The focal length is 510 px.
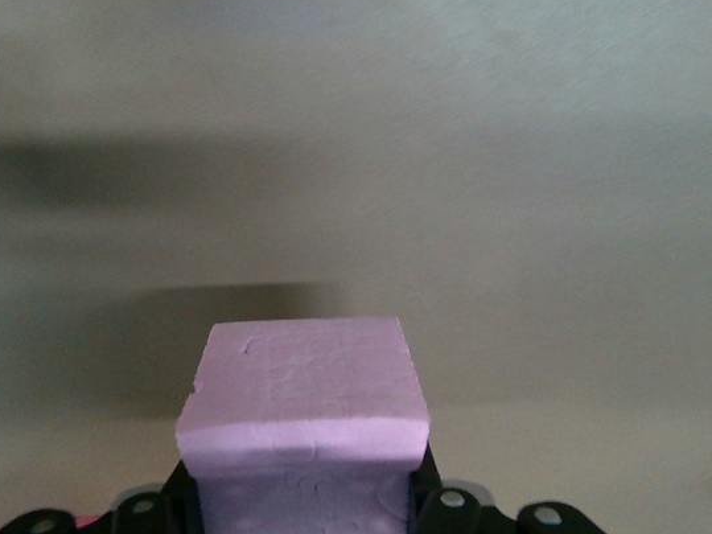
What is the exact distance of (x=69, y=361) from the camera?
24.3 centimetres

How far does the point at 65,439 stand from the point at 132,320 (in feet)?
0.26

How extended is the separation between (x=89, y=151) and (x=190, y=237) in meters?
0.06

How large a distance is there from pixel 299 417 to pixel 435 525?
3.9cm

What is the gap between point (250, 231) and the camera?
0.23 m

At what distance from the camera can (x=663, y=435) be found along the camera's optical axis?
28.7 centimetres

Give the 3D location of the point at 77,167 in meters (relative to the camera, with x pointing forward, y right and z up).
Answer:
(0.213, -0.119, 0.042)

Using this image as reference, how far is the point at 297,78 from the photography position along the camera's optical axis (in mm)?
211

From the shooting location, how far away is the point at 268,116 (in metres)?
0.21

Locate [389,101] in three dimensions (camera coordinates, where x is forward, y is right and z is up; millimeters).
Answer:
(217, 14, 71)

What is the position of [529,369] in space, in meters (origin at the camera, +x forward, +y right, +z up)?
(0.267, 0.090, -0.053)

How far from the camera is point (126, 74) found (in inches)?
8.02

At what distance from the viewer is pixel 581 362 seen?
10.55 inches

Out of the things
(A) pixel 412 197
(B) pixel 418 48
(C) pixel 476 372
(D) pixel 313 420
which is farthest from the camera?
(C) pixel 476 372

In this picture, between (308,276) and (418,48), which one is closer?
(418,48)

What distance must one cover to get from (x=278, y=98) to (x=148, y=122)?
2.16 inches

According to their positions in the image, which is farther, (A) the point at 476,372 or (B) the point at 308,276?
(A) the point at 476,372

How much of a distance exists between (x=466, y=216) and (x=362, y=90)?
0.07 metres

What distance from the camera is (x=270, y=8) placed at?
20.2 centimetres

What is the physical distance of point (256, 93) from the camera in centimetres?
21.1

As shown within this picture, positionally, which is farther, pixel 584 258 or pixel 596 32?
pixel 584 258

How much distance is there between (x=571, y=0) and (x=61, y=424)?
0.31m

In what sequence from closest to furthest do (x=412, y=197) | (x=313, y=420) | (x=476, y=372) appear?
(x=313, y=420) < (x=412, y=197) < (x=476, y=372)
